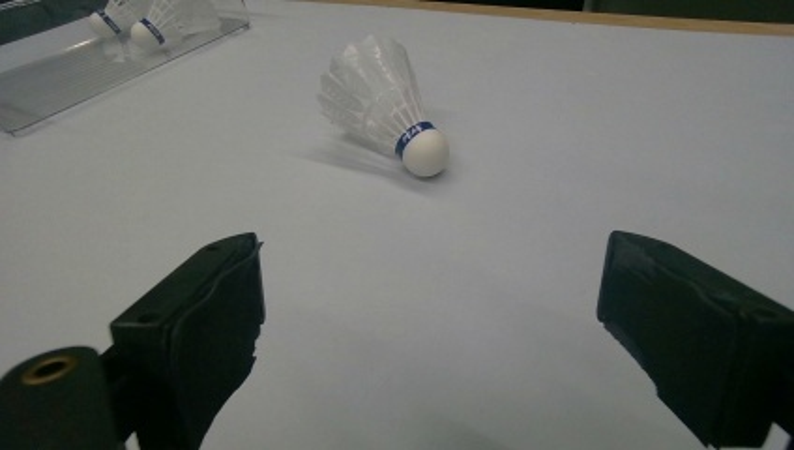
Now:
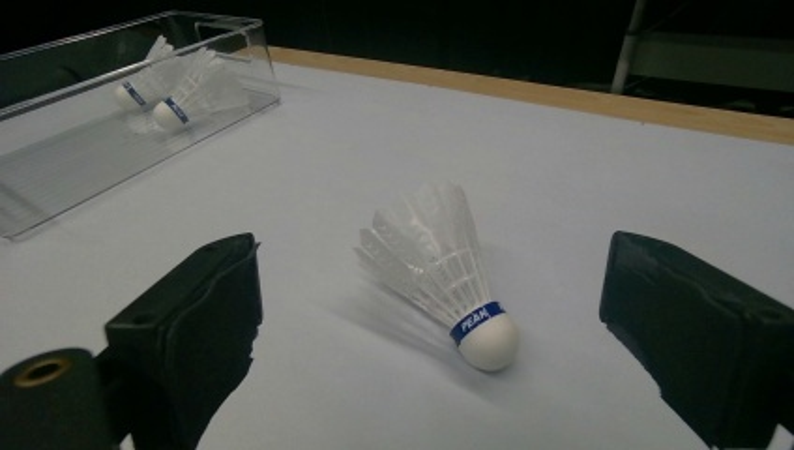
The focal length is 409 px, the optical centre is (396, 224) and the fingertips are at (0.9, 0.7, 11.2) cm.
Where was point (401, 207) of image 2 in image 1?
[351, 51]
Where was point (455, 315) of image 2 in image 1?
[397, 134]
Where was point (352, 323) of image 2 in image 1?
[319, 162]
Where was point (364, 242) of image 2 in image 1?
[324, 88]
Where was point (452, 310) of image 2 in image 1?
[395, 131]
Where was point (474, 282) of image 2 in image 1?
[412, 108]
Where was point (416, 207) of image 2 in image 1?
[363, 51]
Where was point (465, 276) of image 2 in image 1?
[404, 104]
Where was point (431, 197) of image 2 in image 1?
[375, 45]
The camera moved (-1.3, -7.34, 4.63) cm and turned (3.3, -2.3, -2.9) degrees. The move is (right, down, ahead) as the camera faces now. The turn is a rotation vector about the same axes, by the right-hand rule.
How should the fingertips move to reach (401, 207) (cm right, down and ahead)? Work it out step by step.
Match in image 1: (351, 51)
Lens distortion: small
Corrected for the turn = (351, 51) rotated by (-3.3, 2.3, 2.9) degrees = (376, 77)
Parallax in y = 77 - 207 = -130 px
Pixels from centre = 77 - 224 = -147 px
Depth = (focal length * move down - pixels from centre * move ahead) / parallax = (409 * (-7.34) - (-147) * 4.63) / (-130) = (-3002.06 - (-680.61)) / (-130) = -2321.45 / (-130) = 17.9 cm
Right of the camera = (x - centre x) * depth / focal length = (401 - 396) * 17.9 / 409 = 0.2 cm
Down from the camera = (y - centre y) * depth / focal length = (207 - 224) * 17.9 / 409 = -0.7 cm
Offset = (right, down, depth) - fingertips = (0.2, -0.7, 17.9) - (0.9, 0.7, 11.2) = (-0.7, -1.4, 6.7) cm
Would closing now pinch that exact spot? no
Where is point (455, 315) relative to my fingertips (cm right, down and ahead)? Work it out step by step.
Match in image 1: (397, 134)
Lens distortion: small
Corrected for the turn = (397, 134) rotated by (-3.3, 2.3, 2.9) degrees = (417, 159)
Parallax in y = 159 - 315 = -156 px
Pixels from centre = 159 - 224 = -65 px
Depth = (focal length * move down - pixels from centre * move ahead) / parallax = (409 * (-7.34) - (-65) * 4.63) / (-156) = (-3002.06 - (-300.95)) / (-156) = -2701.11 / (-156) = 17.3 cm
Right of the camera = (x - centre x) * depth / focal length = (455 - 396) * 17.3 / 409 = 2.5 cm
Down from the camera = (y - centre y) * depth / focal length = (315 - 224) * 17.3 / 409 = 3.8 cm
Offset = (right, down, depth) - fingertips = (2.5, 3.8, 17.3) - (0.9, 0.7, 11.2) = (1.6, 3.1, 6.1) cm
Would closing now pinch that exact spot? no
